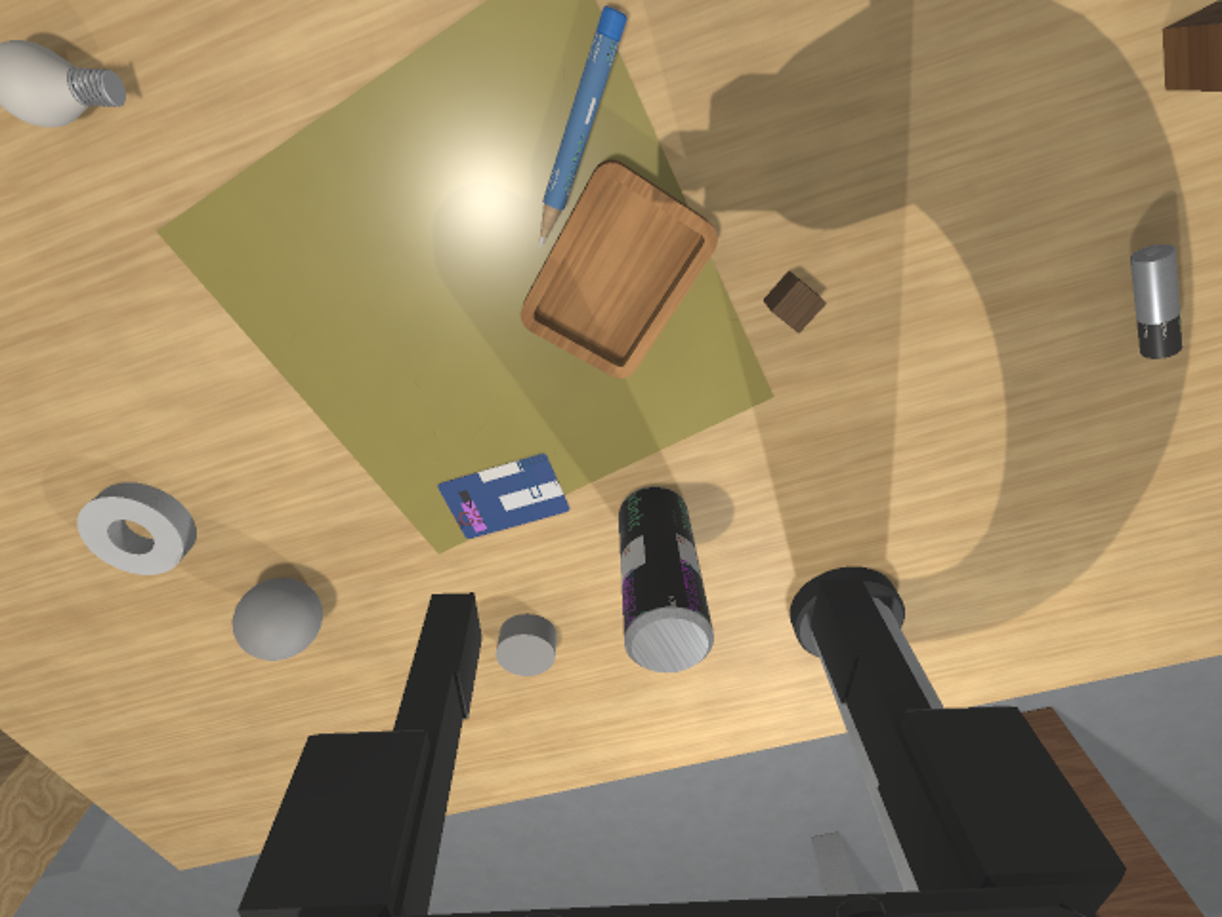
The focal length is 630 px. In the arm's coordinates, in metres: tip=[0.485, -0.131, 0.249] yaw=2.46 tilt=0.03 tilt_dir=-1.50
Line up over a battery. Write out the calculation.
Battery: pixel (1158, 300)
Spot straight below the gripper: (614, 259)
Error right in the picture ~ 0.331 m
Error up in the picture ~ -0.026 m
Picture right, in the arm's axes = (cos(yaw), sin(yaw)) = (cos(2.46), sin(2.46)) = (-0.777, 0.630)
Picture up, in the arm's axes = (-sin(yaw), cos(yaw)) = (-0.630, -0.777)
Move = error right * picture right + error up * picture up = 0.331 * (-0.777, 0.630) + (-0.026) * (-0.630, -0.777) = (-0.241, 0.229) m
New position = tip + move = (0.485, -0.131) + (-0.241, 0.229) = (0.244, 0.098) m
Distance to move = sqrt((-0.241)**2 + 0.229**2) = 0.332 m
Already lined up (within 0.02 m)? 0.332 >= 0.02, so no
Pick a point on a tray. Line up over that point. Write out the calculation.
Tray: pixel (617, 270)
Spot straight below the gripper: (614, 259)
Error right in the picture ~ 0.002 m
Error up in the picture ~ -0.007 m
Picture right, in the arm's axes = (cos(yaw), sin(yaw)) = (cos(2.46), sin(2.46)) = (-0.777, 0.630)
Picture up, in the arm's axes = (-sin(yaw), cos(yaw)) = (-0.630, -0.777)
Move = error right * picture right + error up * picture up = 0.002 * (-0.777, 0.630) + (-0.007) * (-0.630, -0.777) = (0.003, 0.007) m
New position = tip + move = (0.485, -0.131) + (0.003, 0.007) = (0.488, -0.124) m
Distance to move = sqrt(0.003**2 + 0.007**2) = 0.008 m
Already lined up (within 0.02 m)? 0.008 < 0.02, so yes
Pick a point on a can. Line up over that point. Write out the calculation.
Can: pixel (661, 583)
Spot straight below the gripper: (614, 259)
Error right in the picture ~ 0.025 m
Error up in the picture ~ -0.165 m
Picture right, in the arm's axes = (cos(yaw), sin(yaw)) = (cos(2.46), sin(2.46)) = (-0.777, 0.630)
Picture up, in the arm's axes = (-sin(yaw), cos(yaw)) = (-0.630, -0.777)
Move = error right * picture right + error up * picture up = 0.025 * (-0.777, 0.630) + (-0.165) * (-0.630, -0.777) = (0.085, 0.144) m
New position = tip + move = (0.485, -0.131) + (0.085, 0.144) = (0.570, 0.013) m
Distance to move = sqrt(0.085**2 + 0.144**2) = 0.167 m
Already lined up (within 0.02 m)? 0.167 >= 0.02, so no
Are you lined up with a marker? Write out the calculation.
Marker: pixel (581, 115)
Spot straight below the gripper: (614, 259)
Error right in the picture ~ -0.018 m
Error up in the picture ~ 0.077 m
Picture right, in the arm's axes = (cos(yaw), sin(yaw)) = (cos(2.46), sin(2.46)) = (-0.777, 0.630)
Picture up, in the arm's axes = (-sin(yaw), cos(yaw)) = (-0.630, -0.777)
Move = error right * picture right + error up * picture up = -0.018 * (-0.777, 0.630) + 0.077 * (-0.630, -0.777) = (-0.035, -0.071) m
New position = tip + move = (0.485, -0.131) + (-0.035, -0.071) = (0.450, -0.202) m
Distance to move = sqrt((-0.035)**2 + (-0.071)**2) = 0.079 m
Lined up (within 0.02 m)? 0.079 >= 0.02, so no
